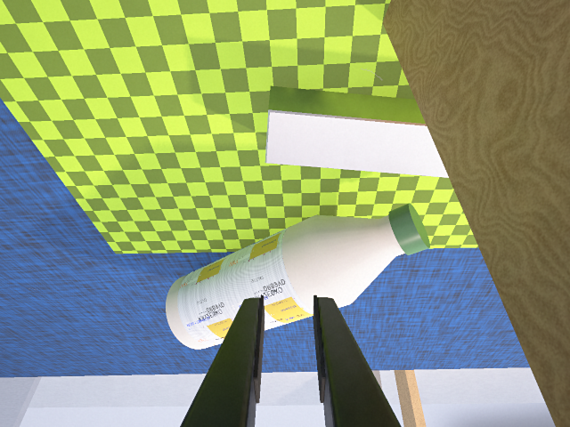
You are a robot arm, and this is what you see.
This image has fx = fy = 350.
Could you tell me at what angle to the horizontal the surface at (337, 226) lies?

79°

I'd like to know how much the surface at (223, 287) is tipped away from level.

67°

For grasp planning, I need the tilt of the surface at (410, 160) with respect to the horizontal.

0°

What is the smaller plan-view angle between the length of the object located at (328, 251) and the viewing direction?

52°

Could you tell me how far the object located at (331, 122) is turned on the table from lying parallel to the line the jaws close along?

6°

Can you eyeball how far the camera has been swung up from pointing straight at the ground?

49°

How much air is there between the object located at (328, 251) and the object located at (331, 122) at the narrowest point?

2.2 centimeters

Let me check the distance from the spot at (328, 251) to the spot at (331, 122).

8.2 centimeters

